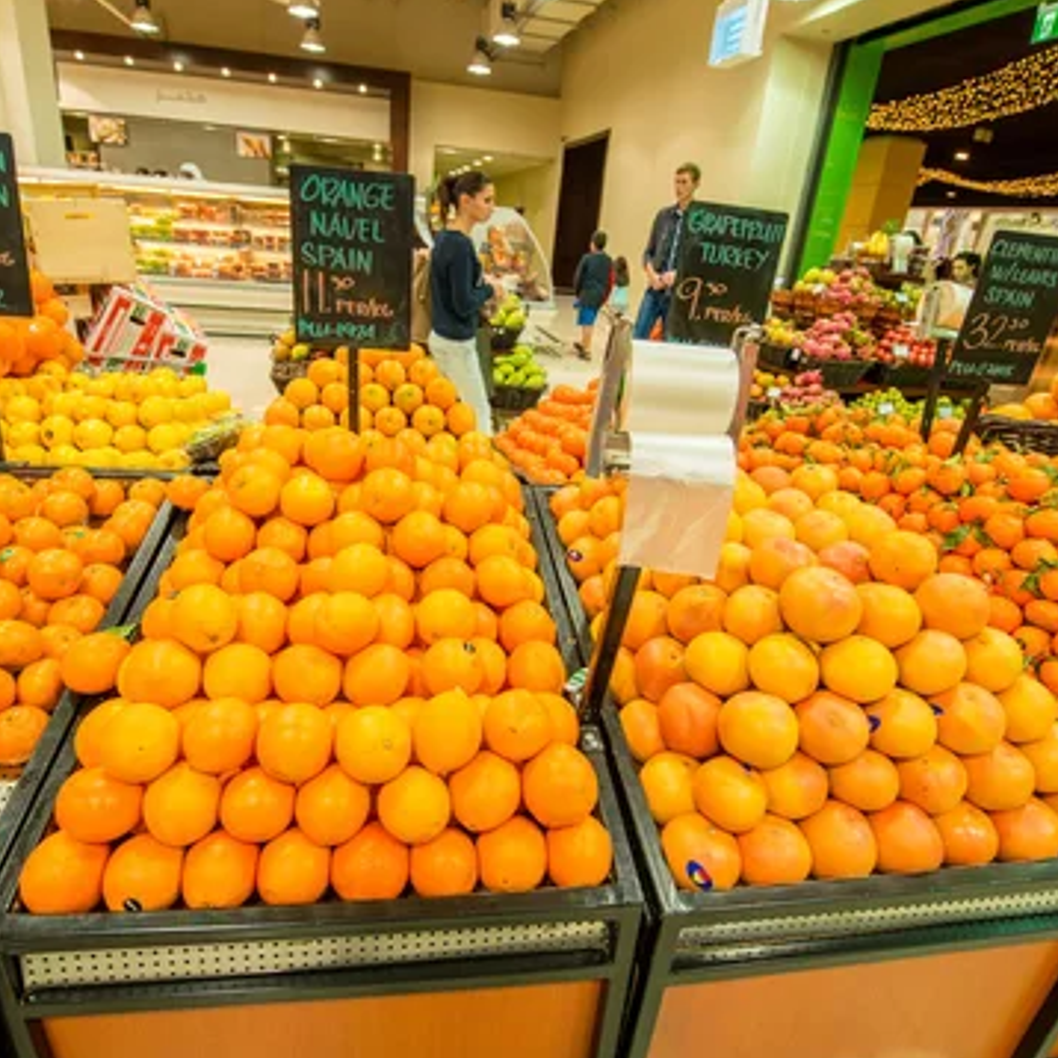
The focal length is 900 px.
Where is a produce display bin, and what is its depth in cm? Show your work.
Position in the image: (314, 1041)
Edge pixels: (19, 1053), (622, 1018)
Size in the image = √((622 - 19)² + (1053 - 1018)²) = 604 px
Physical size ≈ 61.1 cm
Distance from the camera = focal length × physical size / size in the image = 900 × 61.1 / 604 = 91.0 cm
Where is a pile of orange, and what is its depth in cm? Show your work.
Position in the image: (329, 695)
Edge pixels: (22, 902), (530, 560)
Size in the image = √((530 - 22)² + (902 - 560)²) = 612 px
Physical size ≈ 60.8 cm
Distance from the camera = focal length × physical size / size in the image = 900 × 60.8 / 612 = 89.4 cm
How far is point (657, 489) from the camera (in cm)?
82.7
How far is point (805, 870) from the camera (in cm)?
89.8
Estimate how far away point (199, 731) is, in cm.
84.9
